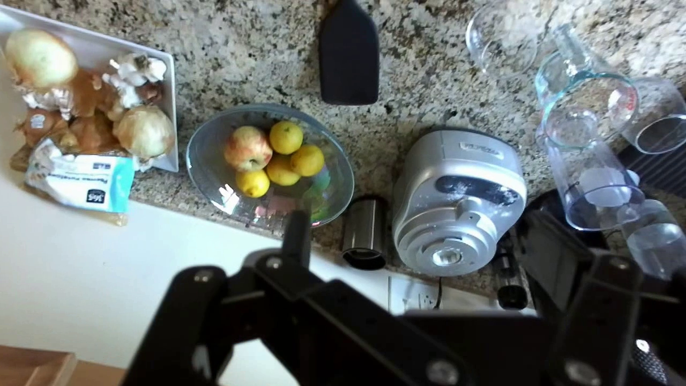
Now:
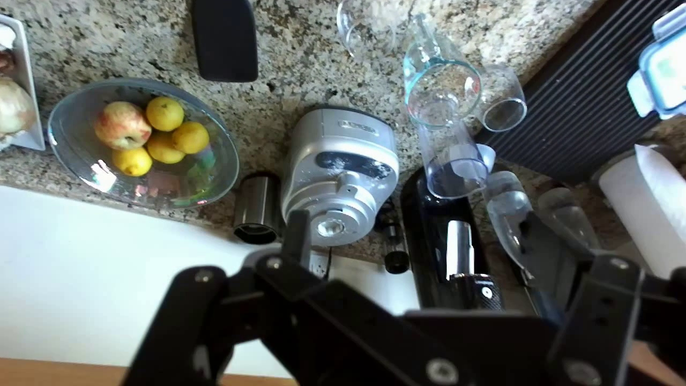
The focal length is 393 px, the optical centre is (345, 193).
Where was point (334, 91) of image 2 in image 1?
[454, 111]
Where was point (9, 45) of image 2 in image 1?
[161, 77]
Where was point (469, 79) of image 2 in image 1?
[615, 94]
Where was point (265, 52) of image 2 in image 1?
[385, 74]
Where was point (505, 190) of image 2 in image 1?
[651, 221]
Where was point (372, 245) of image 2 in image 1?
[483, 277]
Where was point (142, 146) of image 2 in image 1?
[263, 168]
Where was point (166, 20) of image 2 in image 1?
[294, 47]
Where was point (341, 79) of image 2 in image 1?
[463, 98]
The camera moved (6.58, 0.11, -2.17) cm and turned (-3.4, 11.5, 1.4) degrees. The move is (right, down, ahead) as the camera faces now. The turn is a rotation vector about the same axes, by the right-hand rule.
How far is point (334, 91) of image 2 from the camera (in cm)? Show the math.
Match in image 1: (454, 111)
Lens distortion: small
Corrected for the turn = (454, 111) rotated by (3.4, -11.5, -1.4) degrees = (371, 88)
Parallax in x = 371 - 334 = 37 px
Pixels from centre = 371 - 345 = 26 px
Depth = (focal length * move right - pixels from centre * move ahead) / parallax = (393 * 6.58 - 26 * (-2.17)) / 37 = (2585.94 - (-56.42)) / 37 = 2642.36 / 37 = 71.4 cm
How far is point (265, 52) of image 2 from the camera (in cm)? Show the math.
Match in image 1: (385, 74)
Lens distortion: small
Corrected for the turn = (385, 74) rotated by (3.4, -11.5, -1.4) degrees = (303, 48)
Parallax in x = 303 - 265 = 38 px
Pixels from centre = 303 - 345 = -42 px
Depth = (focal length * move right - pixels from centre * move ahead) / parallax = (393 * 6.58 - (-42) * (-2.17)) / 38 = (2585.94 - 91.14) / 38 = 2494.8 / 38 = 65.7 cm
